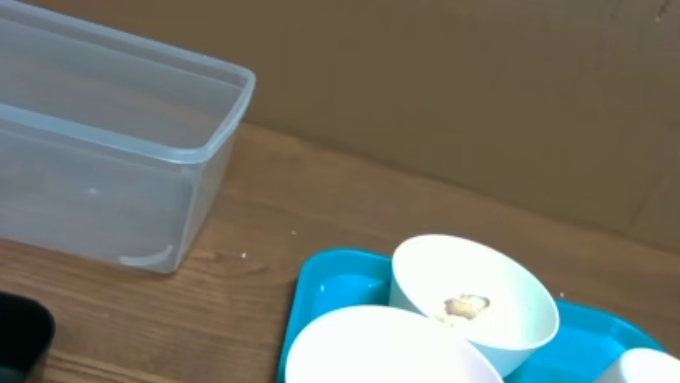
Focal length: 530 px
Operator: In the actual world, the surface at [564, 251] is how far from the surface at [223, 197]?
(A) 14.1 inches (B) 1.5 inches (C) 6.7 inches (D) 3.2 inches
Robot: (A)
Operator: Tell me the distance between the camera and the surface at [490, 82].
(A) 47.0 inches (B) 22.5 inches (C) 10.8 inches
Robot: (B)
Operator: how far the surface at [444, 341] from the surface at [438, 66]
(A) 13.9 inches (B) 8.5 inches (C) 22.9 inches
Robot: (A)
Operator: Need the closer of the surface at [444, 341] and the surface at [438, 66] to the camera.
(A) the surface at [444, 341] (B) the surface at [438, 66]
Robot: (A)
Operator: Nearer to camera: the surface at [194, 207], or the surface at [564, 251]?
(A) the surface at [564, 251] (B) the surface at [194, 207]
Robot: (B)
